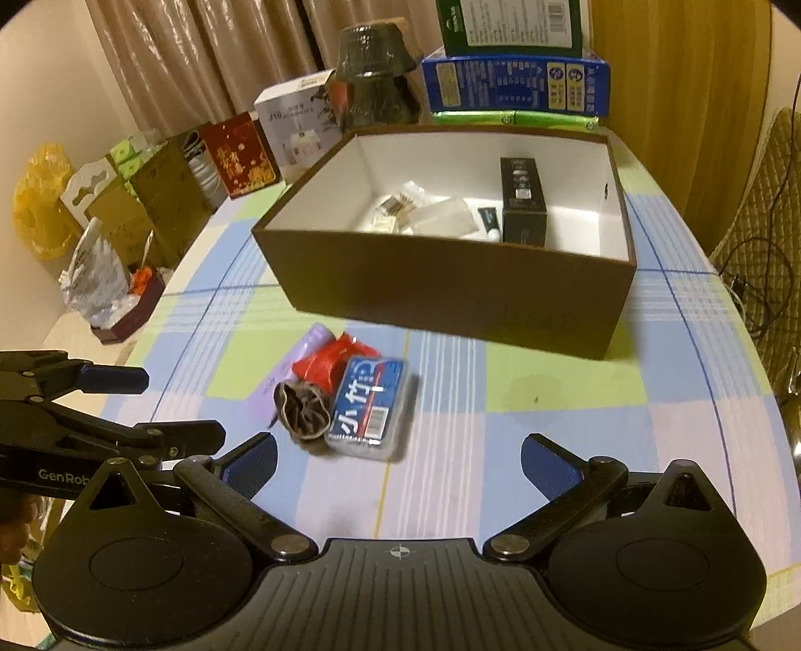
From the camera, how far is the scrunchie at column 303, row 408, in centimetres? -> 29.1 centimetres
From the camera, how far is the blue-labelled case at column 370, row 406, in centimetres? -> 29.1 centimetres
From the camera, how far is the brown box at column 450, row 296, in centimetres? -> 31.2 centimetres
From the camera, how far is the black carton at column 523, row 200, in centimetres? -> 34.1 centimetres
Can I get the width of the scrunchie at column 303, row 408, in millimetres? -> 42 millimetres
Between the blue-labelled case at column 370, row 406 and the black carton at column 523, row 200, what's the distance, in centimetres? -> 24.9 centimetres
